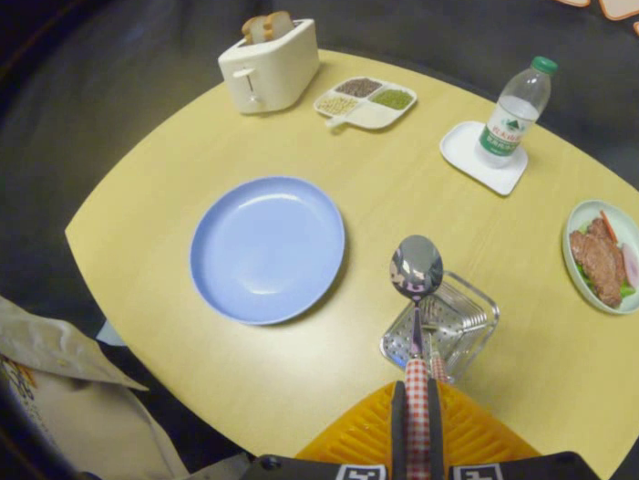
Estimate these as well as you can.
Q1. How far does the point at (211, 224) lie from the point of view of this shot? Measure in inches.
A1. About 16.5 inches from the camera.

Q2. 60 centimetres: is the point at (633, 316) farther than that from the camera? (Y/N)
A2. N

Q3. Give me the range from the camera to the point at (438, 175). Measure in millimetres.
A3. Its depth is about 420 millimetres.

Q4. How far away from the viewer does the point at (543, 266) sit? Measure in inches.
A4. The camera is 12.8 inches from the point at (543, 266).

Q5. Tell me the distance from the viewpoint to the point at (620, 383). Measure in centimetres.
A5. Close to 21.1 centimetres.

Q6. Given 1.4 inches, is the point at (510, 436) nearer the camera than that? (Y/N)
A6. N

